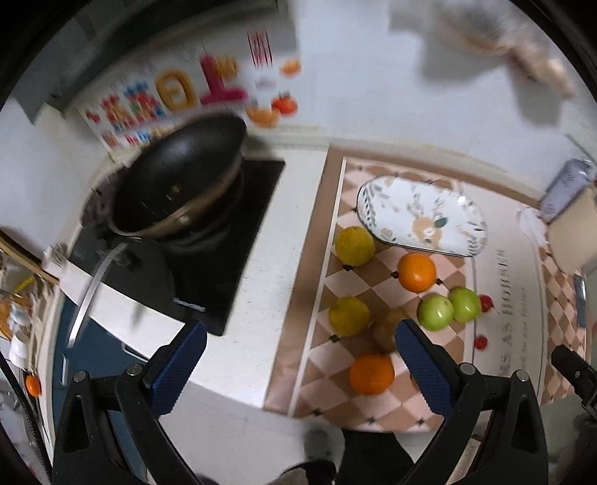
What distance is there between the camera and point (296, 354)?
32.6 cm

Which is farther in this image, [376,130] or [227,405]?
[227,405]

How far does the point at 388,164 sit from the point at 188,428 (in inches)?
59.50

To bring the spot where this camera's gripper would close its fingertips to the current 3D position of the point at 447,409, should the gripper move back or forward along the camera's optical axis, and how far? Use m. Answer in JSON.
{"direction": "back", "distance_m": 0.076}

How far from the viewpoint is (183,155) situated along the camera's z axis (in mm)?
444

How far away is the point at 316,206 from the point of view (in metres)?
0.443

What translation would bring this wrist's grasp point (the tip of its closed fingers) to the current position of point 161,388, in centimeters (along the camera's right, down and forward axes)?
(-5.1, 1.5, -6.9)

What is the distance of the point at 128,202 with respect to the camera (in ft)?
1.237

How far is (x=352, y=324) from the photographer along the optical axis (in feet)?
0.973

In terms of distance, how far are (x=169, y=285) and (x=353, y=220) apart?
1.247 ft

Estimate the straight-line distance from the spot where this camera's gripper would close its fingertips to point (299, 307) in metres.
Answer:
0.234

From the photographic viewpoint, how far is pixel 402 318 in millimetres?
284

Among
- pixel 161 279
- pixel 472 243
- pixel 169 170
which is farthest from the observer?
pixel 169 170

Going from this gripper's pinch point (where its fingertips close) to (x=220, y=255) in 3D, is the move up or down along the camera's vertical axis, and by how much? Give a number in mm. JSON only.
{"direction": "up", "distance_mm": 30}

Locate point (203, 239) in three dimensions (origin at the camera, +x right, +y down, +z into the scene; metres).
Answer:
(-0.193, -0.027, 0.430)

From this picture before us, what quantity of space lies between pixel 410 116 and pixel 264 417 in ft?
4.262

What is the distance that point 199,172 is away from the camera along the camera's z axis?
44.2 cm

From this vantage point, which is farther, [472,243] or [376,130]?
[376,130]

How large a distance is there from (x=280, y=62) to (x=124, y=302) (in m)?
0.611

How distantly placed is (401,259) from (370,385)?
220 mm

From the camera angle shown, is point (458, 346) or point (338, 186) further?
point (338, 186)

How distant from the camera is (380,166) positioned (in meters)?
0.478

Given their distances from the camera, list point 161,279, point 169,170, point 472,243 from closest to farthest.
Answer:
point 472,243
point 161,279
point 169,170

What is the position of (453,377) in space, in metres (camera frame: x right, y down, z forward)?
(0.056, 0.045, 0.060)

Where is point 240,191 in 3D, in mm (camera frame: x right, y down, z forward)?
(-112, -116, 411)

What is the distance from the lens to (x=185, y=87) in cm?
40.6

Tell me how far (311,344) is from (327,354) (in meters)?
0.029
